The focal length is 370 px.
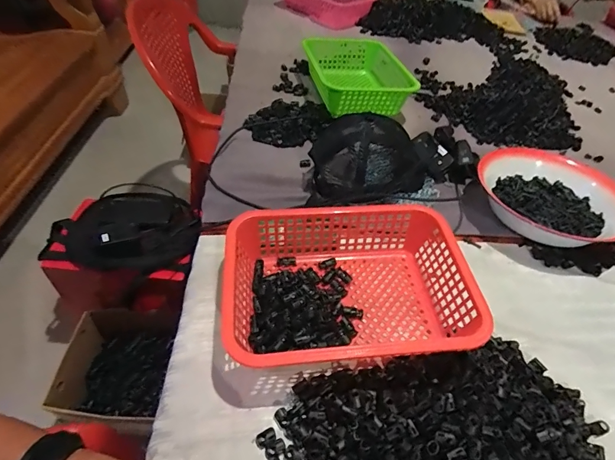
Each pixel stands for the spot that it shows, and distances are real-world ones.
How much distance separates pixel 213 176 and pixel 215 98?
2.731 feet

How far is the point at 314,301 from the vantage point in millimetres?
484

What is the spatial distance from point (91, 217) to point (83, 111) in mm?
543

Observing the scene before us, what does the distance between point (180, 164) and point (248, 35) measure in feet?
1.717

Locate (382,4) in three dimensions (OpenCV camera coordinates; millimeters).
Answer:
(243, -730, 1219)

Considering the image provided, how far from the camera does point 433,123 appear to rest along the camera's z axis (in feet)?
2.821

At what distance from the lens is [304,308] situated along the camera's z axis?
47.1cm

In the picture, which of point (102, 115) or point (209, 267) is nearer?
point (209, 267)

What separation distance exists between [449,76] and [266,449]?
1008mm

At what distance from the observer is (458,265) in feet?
1.558

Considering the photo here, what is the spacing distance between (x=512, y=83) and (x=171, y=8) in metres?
0.846

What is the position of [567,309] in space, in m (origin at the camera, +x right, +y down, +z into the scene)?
(0.385, 0.118, 0.549)

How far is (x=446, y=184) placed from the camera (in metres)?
0.719

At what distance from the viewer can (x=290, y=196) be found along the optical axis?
0.638 metres

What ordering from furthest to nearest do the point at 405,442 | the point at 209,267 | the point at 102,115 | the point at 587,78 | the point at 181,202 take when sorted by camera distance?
the point at 102,115 → the point at 587,78 → the point at 181,202 → the point at 209,267 → the point at 405,442

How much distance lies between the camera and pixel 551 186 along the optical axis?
694mm

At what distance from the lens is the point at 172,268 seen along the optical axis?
0.747 m

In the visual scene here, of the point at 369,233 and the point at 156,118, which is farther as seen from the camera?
the point at 156,118

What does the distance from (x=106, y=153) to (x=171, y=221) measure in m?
0.776

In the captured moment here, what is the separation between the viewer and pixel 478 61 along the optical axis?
1.108 m

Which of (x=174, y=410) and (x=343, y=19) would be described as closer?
(x=174, y=410)

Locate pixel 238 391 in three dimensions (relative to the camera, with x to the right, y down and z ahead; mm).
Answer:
(-79, 185, 424)

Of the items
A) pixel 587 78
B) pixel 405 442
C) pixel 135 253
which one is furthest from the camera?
pixel 587 78
